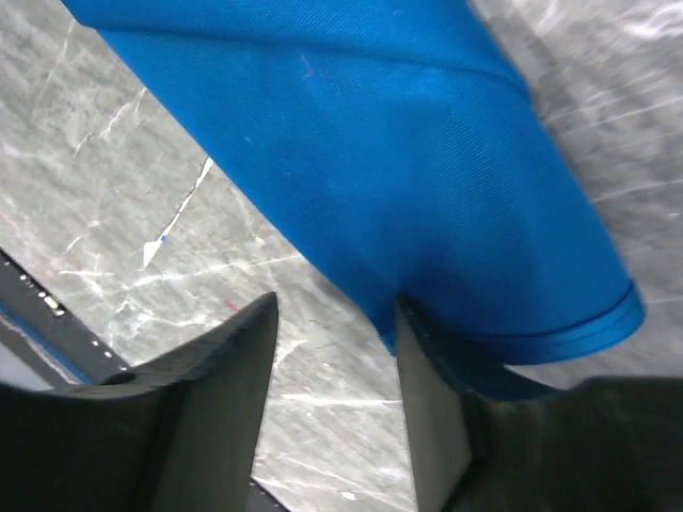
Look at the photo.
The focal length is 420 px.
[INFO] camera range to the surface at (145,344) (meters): 0.249
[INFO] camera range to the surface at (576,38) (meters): 0.093
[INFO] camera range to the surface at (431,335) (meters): 0.103
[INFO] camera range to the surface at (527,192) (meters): 0.102
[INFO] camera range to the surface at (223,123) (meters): 0.125
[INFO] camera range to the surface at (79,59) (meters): 0.154
